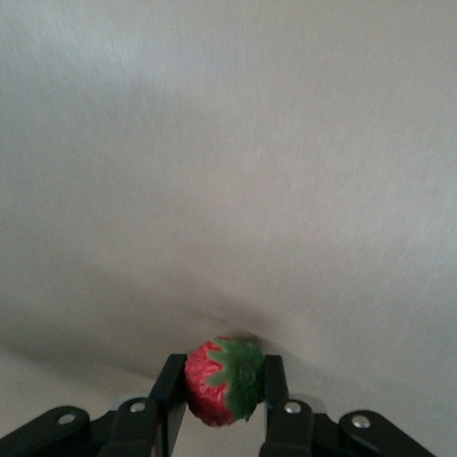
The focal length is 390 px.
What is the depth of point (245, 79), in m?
0.14
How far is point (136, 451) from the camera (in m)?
0.09
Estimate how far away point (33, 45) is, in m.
0.14
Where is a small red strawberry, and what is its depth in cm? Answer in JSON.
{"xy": [216, 387], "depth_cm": 13.6}
